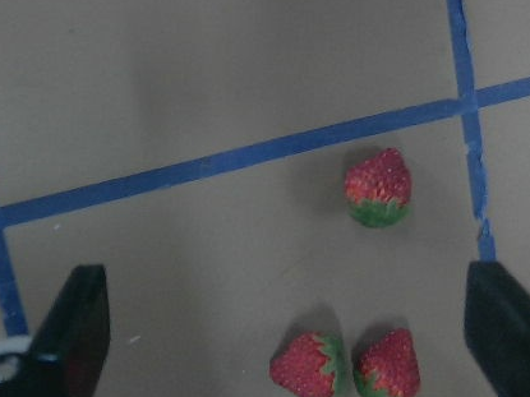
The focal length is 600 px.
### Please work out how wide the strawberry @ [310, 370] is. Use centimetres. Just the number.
3.3

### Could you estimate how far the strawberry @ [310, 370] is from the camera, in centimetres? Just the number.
27.7

